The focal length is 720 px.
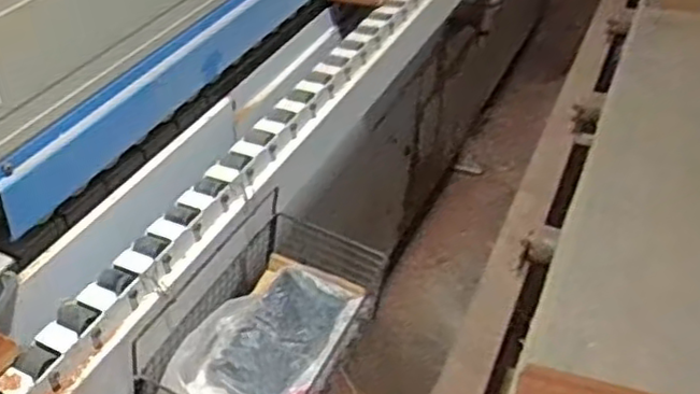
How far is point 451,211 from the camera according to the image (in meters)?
2.200

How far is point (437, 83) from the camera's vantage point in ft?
6.125

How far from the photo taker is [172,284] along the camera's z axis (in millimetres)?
622

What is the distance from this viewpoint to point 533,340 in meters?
0.871

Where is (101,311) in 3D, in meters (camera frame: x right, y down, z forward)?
(-0.196, 0.091, 0.546)

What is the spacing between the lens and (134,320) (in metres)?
0.578

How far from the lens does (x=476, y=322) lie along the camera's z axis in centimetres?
102.1

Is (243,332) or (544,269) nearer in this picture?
(243,332)

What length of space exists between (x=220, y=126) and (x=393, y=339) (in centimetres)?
99.0

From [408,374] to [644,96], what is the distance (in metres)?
0.764

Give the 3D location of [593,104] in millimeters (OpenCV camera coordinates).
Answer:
(407, -160, 1400)

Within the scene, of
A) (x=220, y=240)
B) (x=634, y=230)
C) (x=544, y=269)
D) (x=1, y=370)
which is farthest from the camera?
(x=634, y=230)

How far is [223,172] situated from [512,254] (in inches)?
21.20

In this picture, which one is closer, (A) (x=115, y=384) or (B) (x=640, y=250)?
(A) (x=115, y=384)

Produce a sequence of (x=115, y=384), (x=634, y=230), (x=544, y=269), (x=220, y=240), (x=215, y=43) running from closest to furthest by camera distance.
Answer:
(x=115, y=384) < (x=220, y=240) < (x=215, y=43) < (x=544, y=269) < (x=634, y=230)

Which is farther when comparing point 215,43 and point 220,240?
point 215,43

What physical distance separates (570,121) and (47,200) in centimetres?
108.5

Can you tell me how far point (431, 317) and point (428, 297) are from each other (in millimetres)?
83

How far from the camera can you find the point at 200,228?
2.171 ft

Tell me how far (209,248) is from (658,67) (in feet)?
3.217

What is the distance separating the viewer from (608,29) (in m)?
1.864

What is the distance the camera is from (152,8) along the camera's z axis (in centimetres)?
73.6

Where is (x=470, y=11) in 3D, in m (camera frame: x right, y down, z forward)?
(0.258, -0.422, 1.760)
